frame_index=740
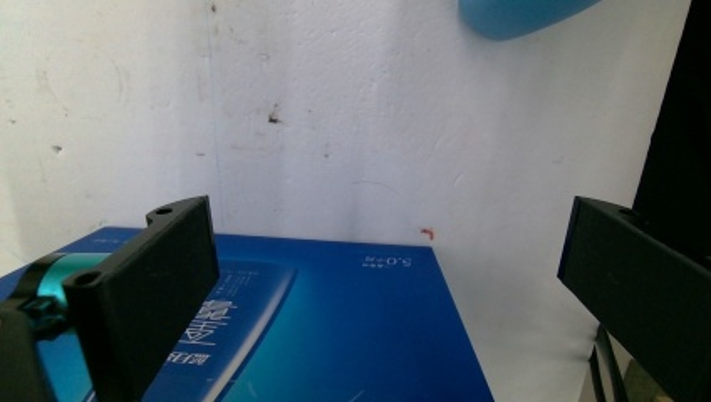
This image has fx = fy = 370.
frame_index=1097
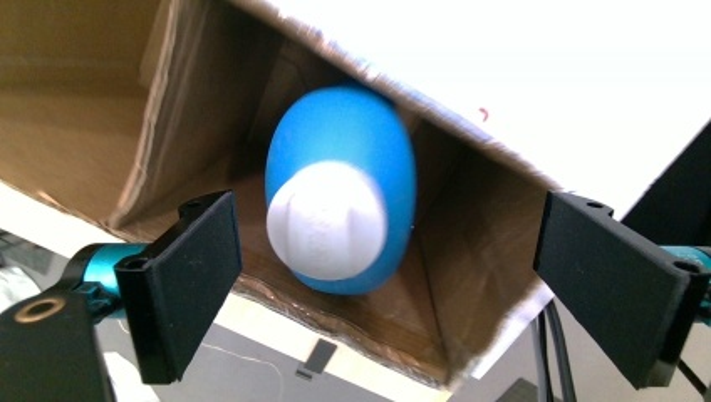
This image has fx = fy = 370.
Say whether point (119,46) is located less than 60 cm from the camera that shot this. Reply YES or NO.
YES
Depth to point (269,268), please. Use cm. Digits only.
15.9
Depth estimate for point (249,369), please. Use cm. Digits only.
126.0
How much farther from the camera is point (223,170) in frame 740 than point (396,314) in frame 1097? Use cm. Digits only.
7.4
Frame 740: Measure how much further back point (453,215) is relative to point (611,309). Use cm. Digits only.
18.2
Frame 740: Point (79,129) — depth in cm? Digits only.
25.0
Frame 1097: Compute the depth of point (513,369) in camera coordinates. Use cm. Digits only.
117.1
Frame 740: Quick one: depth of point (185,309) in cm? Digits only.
8.4
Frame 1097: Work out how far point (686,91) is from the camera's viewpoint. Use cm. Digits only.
25.9
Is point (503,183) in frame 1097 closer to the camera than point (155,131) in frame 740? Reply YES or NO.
YES
